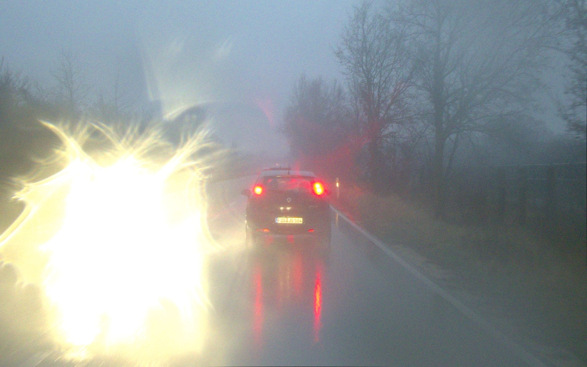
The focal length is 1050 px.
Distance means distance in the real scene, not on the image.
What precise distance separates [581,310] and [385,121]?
4880cm

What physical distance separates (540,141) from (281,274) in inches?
588

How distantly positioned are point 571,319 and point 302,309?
9.15 metres

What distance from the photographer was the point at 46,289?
1293 cm

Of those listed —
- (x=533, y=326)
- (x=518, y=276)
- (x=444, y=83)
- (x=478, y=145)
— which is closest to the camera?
(x=533, y=326)

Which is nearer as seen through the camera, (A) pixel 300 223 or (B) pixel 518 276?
(B) pixel 518 276

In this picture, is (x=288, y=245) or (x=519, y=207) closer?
(x=288, y=245)

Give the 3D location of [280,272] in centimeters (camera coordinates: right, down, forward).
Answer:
(-20, 169, 1917)

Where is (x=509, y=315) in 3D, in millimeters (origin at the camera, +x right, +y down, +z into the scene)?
(2383, 1470, 11451)

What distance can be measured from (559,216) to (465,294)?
1135cm

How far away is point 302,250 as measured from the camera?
19.2 m

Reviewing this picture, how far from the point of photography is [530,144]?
104 feet

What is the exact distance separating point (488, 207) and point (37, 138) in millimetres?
20689

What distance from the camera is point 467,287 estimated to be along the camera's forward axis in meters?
13.5

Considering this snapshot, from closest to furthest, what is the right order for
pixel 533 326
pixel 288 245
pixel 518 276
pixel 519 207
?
pixel 533 326 < pixel 518 276 < pixel 288 245 < pixel 519 207

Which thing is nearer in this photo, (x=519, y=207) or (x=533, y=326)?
(x=533, y=326)

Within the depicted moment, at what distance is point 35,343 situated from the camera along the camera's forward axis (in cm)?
892

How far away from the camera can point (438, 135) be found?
34375mm

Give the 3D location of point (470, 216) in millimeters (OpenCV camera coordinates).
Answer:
(5824, 1207, 34119)

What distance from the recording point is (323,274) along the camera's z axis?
1930 centimetres

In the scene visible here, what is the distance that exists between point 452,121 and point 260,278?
1665 cm

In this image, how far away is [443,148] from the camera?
114 ft

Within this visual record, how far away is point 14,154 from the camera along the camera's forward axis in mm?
40525
